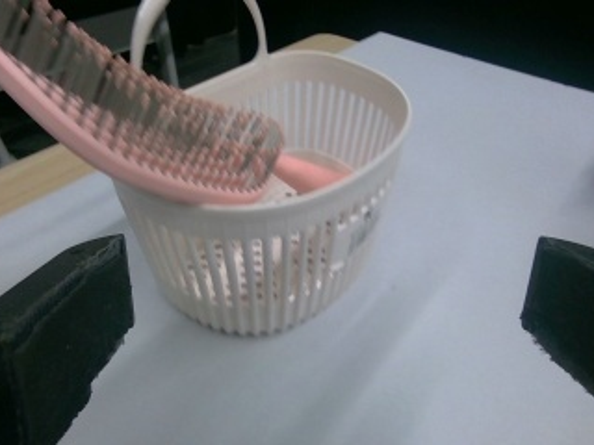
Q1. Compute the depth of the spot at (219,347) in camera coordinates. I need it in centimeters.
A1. Roughly 22.0 cm.

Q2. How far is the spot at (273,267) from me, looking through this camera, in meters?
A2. Looks like 0.186 m.

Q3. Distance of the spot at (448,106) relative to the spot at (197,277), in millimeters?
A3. Straight line: 348 mm.

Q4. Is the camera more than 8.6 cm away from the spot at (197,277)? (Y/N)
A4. Y

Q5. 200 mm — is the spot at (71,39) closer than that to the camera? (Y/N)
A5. Y

